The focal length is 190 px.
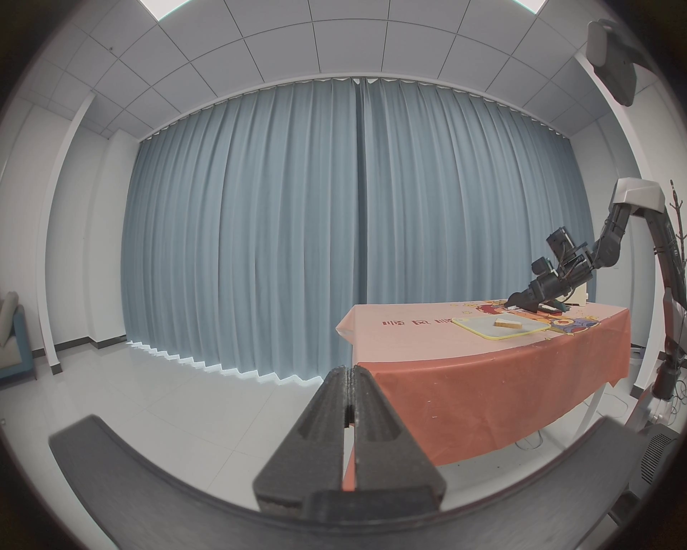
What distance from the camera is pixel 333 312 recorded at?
4.436 feet

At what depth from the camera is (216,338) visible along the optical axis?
140.9 cm

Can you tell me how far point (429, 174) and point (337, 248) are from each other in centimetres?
96.0

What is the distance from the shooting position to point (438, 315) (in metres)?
0.602

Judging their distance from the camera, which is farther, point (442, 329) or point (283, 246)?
point (283, 246)

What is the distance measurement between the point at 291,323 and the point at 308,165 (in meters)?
1.258

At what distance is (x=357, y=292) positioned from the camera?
1.345 meters

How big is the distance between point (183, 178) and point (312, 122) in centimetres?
140.4

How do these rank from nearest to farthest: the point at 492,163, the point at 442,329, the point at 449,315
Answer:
1. the point at 442,329
2. the point at 449,315
3. the point at 492,163

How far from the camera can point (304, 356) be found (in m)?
1.363

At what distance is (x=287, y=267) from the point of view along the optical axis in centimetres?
140.9

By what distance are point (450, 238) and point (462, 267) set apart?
243 mm

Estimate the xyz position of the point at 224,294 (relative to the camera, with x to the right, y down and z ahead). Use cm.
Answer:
(-98.9, 17.0, 140.3)

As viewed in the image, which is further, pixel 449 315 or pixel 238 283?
pixel 238 283

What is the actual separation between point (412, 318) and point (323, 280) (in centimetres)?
85.8

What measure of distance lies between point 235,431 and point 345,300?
3.606ft

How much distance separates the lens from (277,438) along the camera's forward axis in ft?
2.588

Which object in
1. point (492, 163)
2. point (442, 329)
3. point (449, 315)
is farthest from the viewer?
point (492, 163)

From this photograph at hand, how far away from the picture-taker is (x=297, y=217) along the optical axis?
1.373 m

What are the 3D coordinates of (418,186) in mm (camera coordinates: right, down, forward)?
(591, -680, 1313)

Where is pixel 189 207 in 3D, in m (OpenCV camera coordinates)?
(-1.453, -0.625, 1.403)

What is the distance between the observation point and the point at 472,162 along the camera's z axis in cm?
129.7
